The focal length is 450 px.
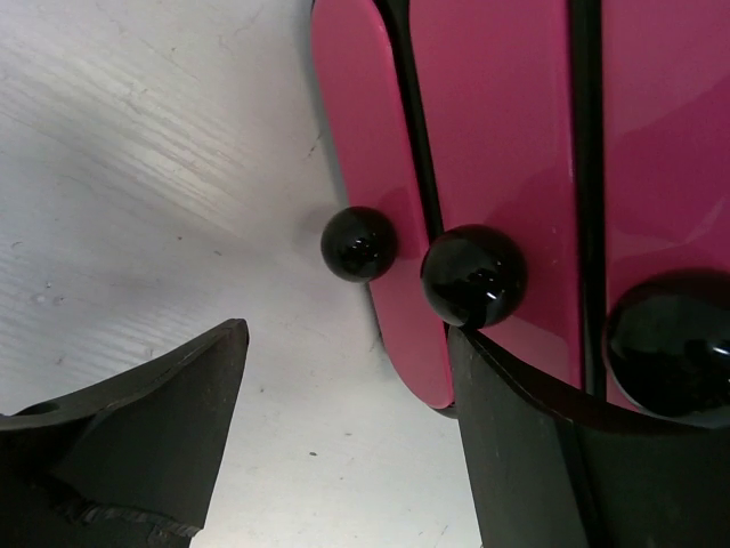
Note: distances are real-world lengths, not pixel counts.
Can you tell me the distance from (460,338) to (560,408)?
0.057 meters

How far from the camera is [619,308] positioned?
90 millimetres

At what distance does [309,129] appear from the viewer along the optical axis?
189 mm

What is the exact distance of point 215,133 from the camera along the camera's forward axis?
0.556ft

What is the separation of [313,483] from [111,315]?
13.7 centimetres

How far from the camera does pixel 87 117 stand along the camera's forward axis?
0.147 metres

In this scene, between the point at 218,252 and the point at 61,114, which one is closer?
the point at 61,114

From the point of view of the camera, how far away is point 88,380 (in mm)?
167

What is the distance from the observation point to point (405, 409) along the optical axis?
0.262m

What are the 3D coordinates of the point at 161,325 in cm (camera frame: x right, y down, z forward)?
(-8.1, 1.8, 17.6)

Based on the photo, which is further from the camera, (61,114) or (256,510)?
(256,510)

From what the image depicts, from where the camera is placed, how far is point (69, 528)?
6.5 cm

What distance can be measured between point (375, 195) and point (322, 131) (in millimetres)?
42

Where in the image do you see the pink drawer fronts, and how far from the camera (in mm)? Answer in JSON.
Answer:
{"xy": [496, 126], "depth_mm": 116}

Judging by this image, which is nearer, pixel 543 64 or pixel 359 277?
pixel 543 64

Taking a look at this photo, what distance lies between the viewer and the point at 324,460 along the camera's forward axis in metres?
0.238

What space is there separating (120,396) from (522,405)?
75 millimetres

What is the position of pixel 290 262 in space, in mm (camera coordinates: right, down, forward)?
(-33, -8, 200)
